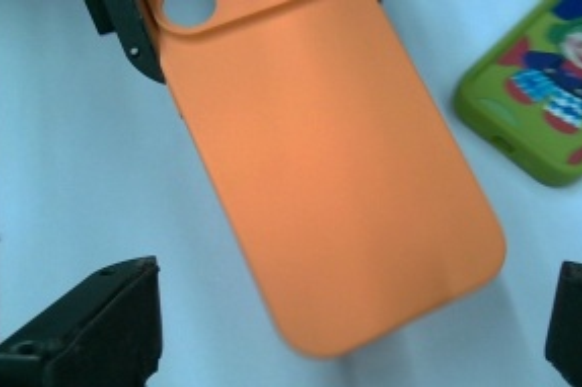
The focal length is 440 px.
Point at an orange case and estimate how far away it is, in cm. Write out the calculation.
Pixel: (355, 207)
Endpoints: (217, 191), (425, 89)
Apparent size = √((425 - 217)² + (191 - 89)²) = 232 px
True size ≈ 7.5 cm
Distance from the camera = focal length · true size / apparent size = 440 · 7.5 / 232 = 14.2 cm
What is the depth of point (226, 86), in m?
0.14
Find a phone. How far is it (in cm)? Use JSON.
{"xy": [550, 96], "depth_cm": 21.4}
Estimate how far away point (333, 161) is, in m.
0.13
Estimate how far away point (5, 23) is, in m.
0.24
